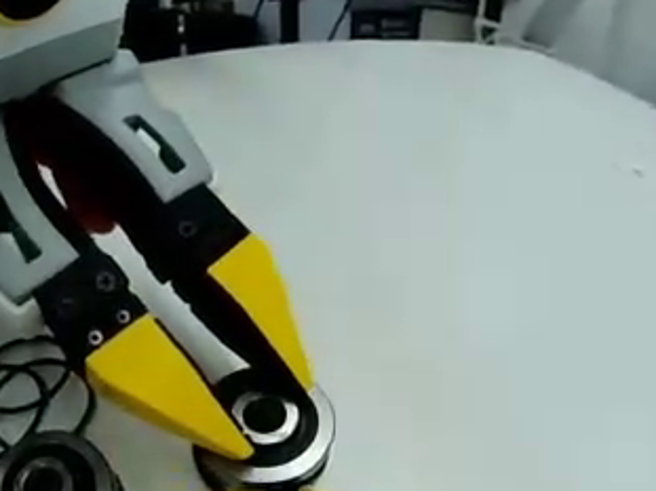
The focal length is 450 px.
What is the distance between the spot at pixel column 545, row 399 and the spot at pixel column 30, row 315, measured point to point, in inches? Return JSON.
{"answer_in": 8.8}
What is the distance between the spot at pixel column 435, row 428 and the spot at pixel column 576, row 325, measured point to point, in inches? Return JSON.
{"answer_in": 4.0}
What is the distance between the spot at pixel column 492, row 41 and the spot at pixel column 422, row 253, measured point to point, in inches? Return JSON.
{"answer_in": 91.3}
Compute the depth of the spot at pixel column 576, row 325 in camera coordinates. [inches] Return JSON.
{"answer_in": 7.7}
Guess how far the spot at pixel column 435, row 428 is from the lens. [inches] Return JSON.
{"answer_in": 5.7}
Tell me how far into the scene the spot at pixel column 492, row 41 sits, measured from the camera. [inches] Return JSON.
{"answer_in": 82.3}
